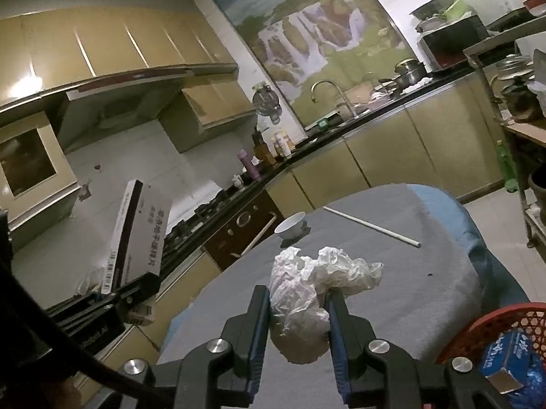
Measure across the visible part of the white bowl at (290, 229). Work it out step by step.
Real size ≈ 9.2 cm
Edges: (280, 235), (305, 220)
Apparent size = √((305 - 280)² + (235 - 220)²) = 29 px
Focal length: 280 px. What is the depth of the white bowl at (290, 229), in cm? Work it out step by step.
Distance = focal length × real size / apparent size = 280 × 9.2 / 29 = 88.8 cm
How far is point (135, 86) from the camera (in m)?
1.143
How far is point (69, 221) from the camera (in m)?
1.081
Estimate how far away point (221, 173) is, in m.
2.178
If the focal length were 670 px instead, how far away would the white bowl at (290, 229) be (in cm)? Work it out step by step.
Distance = focal length × real size / apparent size = 670 × 9.2 / 29 = 212.6 cm
